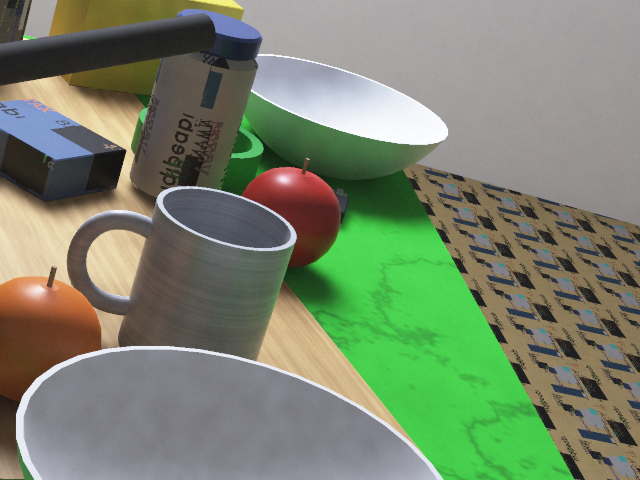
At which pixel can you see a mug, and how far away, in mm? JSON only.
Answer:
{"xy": [194, 271], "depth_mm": 704}

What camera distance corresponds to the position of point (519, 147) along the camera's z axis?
4328 mm

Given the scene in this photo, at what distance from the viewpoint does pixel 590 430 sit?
9.724ft

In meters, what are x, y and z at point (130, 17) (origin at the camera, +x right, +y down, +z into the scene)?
(-0.147, -0.172, 1.110)

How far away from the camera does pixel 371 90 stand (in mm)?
1202

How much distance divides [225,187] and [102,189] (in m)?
0.106

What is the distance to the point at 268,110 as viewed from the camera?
105.8 cm

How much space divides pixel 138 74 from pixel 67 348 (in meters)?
0.529

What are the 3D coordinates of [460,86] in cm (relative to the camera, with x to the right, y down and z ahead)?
(41.6, -45.5, 424.5)

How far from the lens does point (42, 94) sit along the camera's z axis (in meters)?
1.074

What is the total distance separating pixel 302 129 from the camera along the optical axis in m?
1.050

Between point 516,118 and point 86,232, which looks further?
point 516,118

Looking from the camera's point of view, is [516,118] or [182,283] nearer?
[182,283]

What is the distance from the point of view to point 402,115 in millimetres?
1185

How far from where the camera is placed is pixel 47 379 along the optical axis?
589 mm

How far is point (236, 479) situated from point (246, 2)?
3565mm

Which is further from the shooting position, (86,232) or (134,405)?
(86,232)

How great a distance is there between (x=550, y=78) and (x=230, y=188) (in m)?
3.355

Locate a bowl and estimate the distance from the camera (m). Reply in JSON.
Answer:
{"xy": [341, 111], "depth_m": 1.199}
